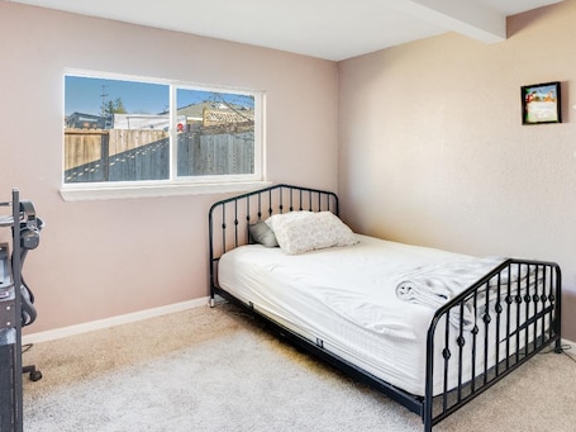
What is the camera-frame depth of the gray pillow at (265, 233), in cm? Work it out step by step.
Edges: (249, 234), (274, 234)
Actual span parallel to the image plane ≈ 23.0 cm
Apparent span = 274 − 249 = 25 px
Focal length ≈ 400 px
Depth = focal length × actual span ÷ apparent span = 400 × 23.0 ÷ 25 = 368.0 cm
